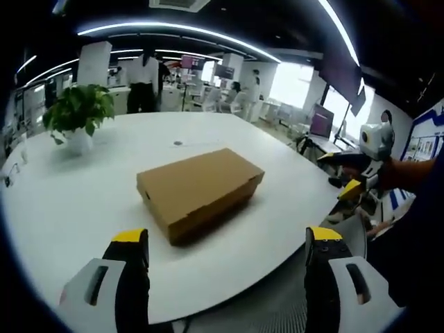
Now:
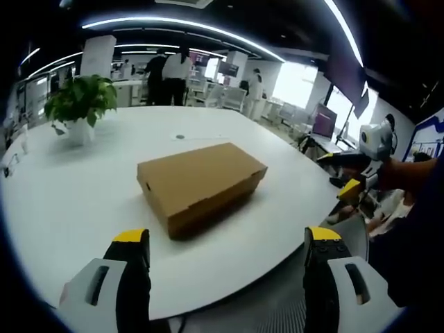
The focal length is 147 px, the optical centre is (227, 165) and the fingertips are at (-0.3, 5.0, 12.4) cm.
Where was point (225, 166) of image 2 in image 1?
[222, 172]
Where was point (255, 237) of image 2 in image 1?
[254, 241]
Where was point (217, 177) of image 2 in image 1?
[215, 184]
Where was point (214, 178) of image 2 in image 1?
[212, 185]
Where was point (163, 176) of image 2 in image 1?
[162, 184]
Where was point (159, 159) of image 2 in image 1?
[158, 168]
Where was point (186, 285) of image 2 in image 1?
[187, 289]
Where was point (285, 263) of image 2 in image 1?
[285, 264]
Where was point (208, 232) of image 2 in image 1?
[208, 237]
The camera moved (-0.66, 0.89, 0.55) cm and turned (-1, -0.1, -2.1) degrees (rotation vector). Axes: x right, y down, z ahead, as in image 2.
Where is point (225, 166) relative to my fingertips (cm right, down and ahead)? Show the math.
Same point in image 1: (222, 172)
Lens distortion: small
Without the rotation = (222, 172) rotated by (1, 0.1, 2.1) degrees = (222, 169)
Parallax in x = 222 − 225 = -3 px, too small to triangulate
Estimated depth ≈ 35.9 cm
Right of the camera = (x − centre x) × depth / focal length = (225 − 227) × 35.9 / 147 = -0.5 cm
Down from the camera = (y − centre y) × depth / focal length = (166 − 165) × 35.9 / 147 = 0.2 cm
From the fingertips = (right, down, depth) − fingertips = (-0.5, 0.2, 35.9) − (-0.3, 5.0, 12.4) = (-0.2, -4.8, 23.5) cm
If I closed now, would that point be between the fingertips? no
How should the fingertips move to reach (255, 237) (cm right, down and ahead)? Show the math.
Same point in image 1: (254, 241)
Lens distortion: too large to triangulate
Estimated depth ≈ 31.0 cm
Right of the camera ≈ 6.6 cm
Down from the camera ≈ 16.9 cm
From the fingertips = (right, down, depth) − fingertips = (6.6, 16.9, 31.0) − (-0.3, 5.0, 12.4) = (6.9, 11.9, 18.6) cm
If I closed now, would that point be between the fingertips? no
